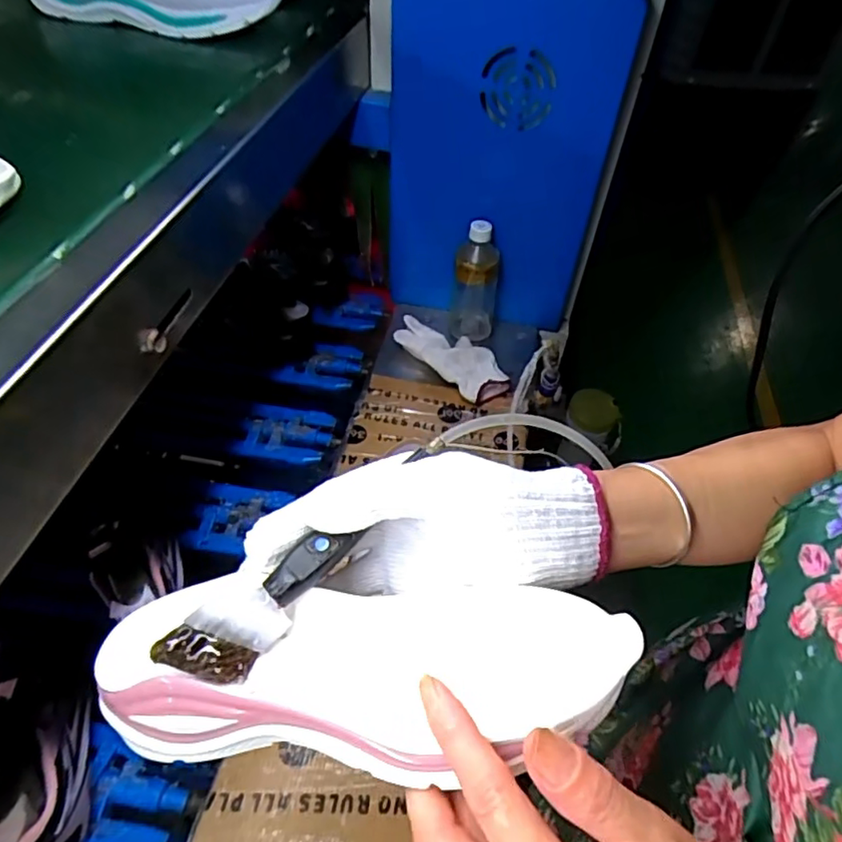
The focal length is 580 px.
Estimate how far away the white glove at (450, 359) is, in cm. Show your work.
Endpoints: (404, 314), (502, 394)
Actual span ≈ 18.2 cm
Span in the image = √((502 - 404)² + (394 - 314)²) = 127 px
Distance = focal length · actual span / span in the image = 580 · 18.2 / 127 = 83.1 cm
